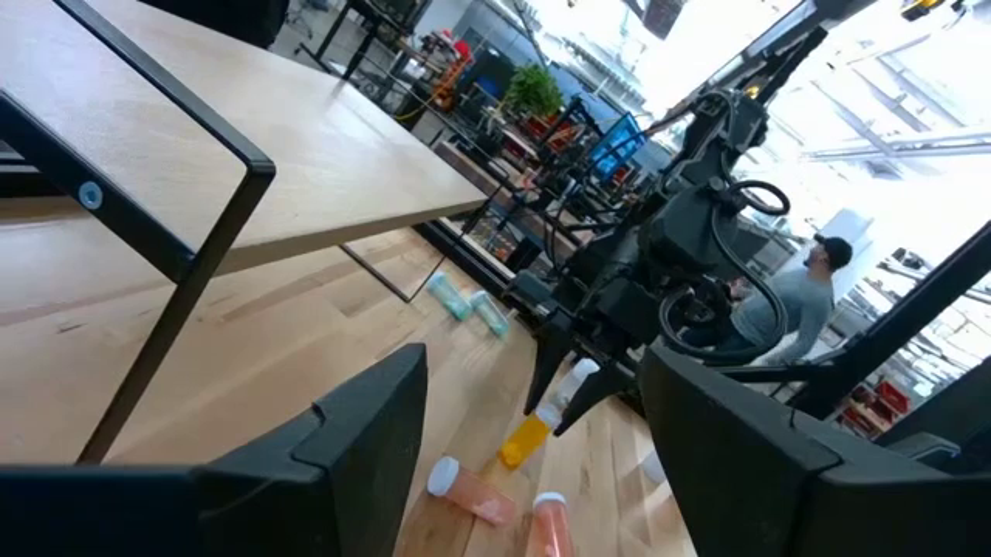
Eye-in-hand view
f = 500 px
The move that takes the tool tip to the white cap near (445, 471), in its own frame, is 47 millimeters to the left, 183 millimeters down and 182 millimeters forward.
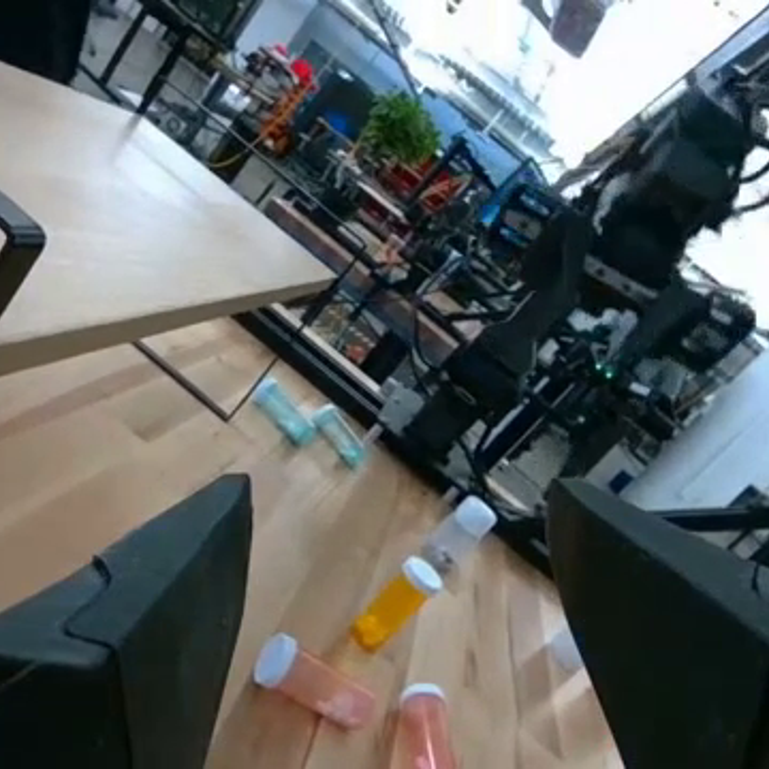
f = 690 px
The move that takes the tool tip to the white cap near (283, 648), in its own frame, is 44 millimeters to the left, 182 millimeters down and 182 millimeters forward.
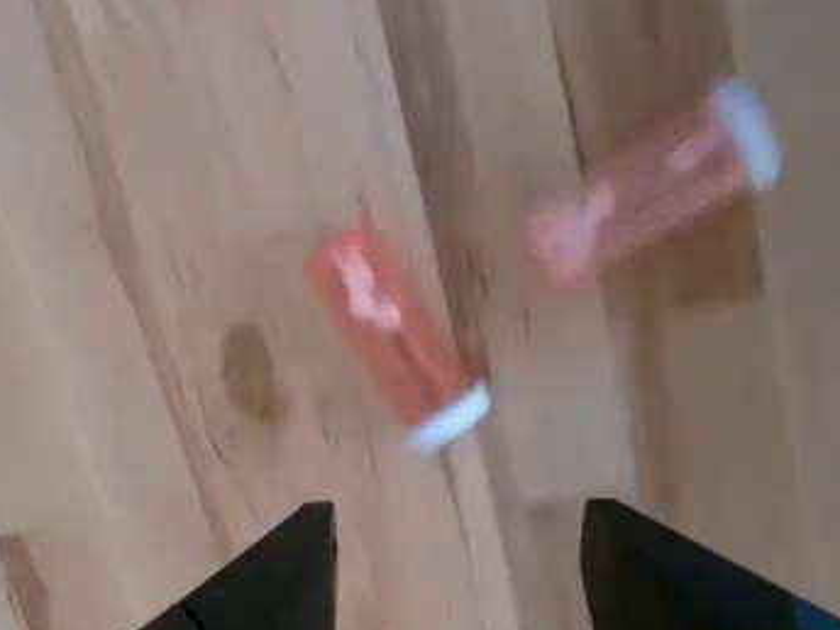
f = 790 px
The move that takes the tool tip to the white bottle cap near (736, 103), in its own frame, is 78 millimeters to the right, 55 millimeters up and 124 millimeters forward.
